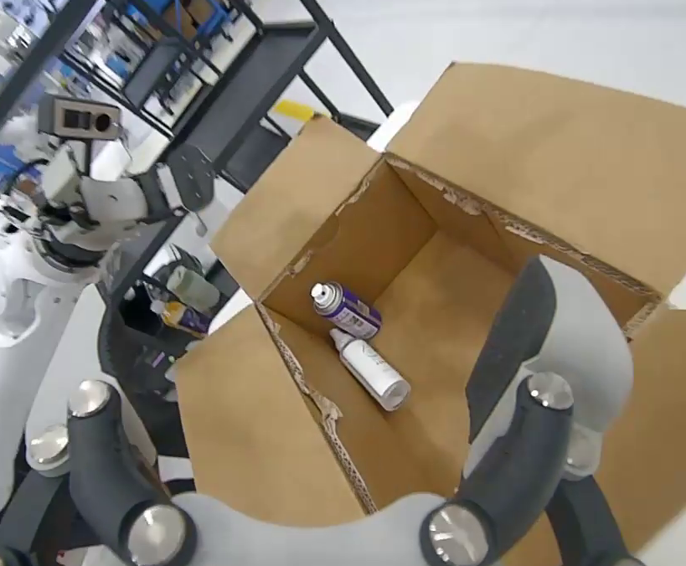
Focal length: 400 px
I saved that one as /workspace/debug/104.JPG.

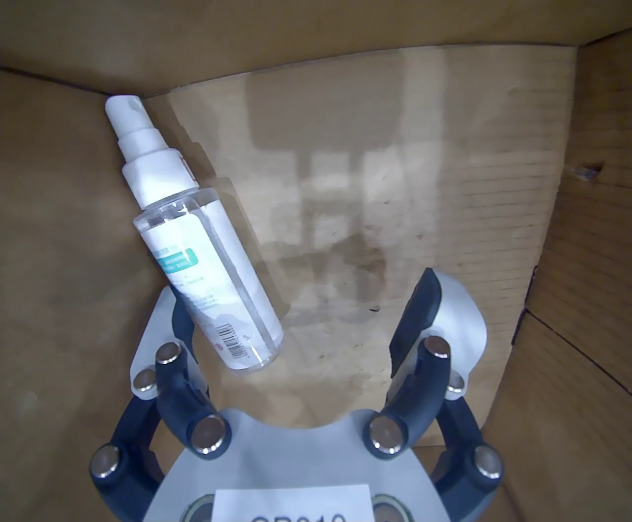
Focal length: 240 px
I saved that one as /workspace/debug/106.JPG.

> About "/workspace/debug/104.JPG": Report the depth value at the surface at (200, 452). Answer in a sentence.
The depth is 39.9 centimetres.
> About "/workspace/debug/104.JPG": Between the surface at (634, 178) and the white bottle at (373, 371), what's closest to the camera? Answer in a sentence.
The surface at (634, 178) is closer.
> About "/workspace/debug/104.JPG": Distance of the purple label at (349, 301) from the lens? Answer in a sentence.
I'd estimate 48.2 centimetres.
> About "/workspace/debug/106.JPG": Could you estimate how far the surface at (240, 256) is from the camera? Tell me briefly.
Depth: 12.3 centimetres.
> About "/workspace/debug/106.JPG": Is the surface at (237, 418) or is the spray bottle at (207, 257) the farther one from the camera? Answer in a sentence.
The spray bottle at (207, 257) is further away.
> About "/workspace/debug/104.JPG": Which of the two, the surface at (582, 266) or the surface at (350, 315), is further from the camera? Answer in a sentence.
It's the surface at (350, 315).
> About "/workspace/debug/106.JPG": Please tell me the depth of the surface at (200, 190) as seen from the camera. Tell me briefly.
11.2 centimetres, roughly.
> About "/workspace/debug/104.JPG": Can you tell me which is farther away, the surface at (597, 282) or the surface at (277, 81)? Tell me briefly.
Probably the surface at (277, 81).
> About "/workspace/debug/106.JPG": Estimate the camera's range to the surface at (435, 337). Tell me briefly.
Roughly 7.8 centimetres from the viewpoint.
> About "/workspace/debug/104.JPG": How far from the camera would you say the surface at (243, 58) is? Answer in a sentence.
It's 94.5 centimetres away.
